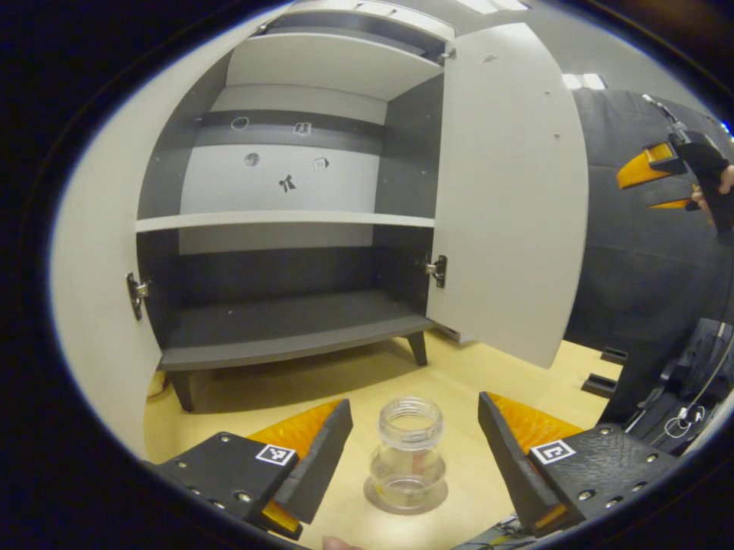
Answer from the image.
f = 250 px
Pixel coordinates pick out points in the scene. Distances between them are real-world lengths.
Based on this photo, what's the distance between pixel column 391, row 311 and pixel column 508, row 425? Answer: 383 mm.
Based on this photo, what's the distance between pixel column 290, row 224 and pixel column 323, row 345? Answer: 341 mm.
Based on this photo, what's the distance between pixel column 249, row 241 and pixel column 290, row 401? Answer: 388 mm.
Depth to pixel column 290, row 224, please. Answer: 540 mm.
